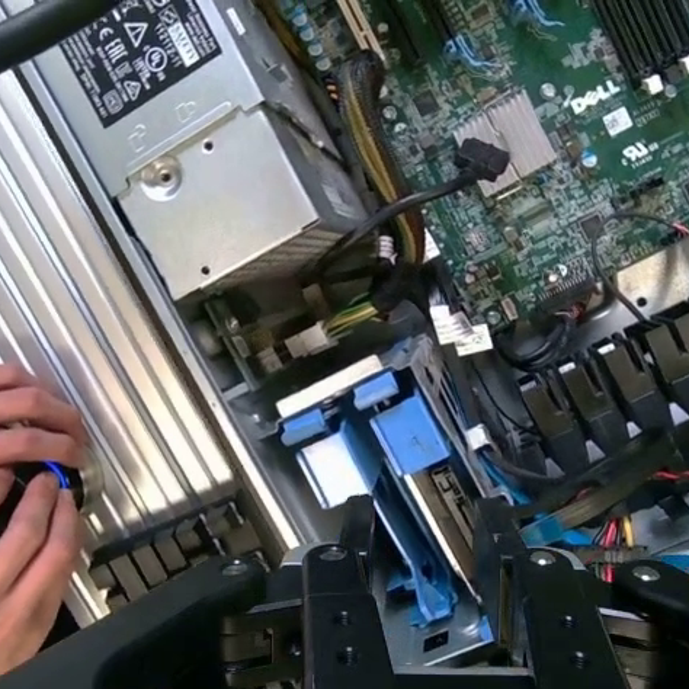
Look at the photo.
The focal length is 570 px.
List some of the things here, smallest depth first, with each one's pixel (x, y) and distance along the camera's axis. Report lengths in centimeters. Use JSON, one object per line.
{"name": "silver power supply unit", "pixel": [214, 150], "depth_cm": 19.8}
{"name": "black cable connector", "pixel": [477, 157], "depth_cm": 27.3}

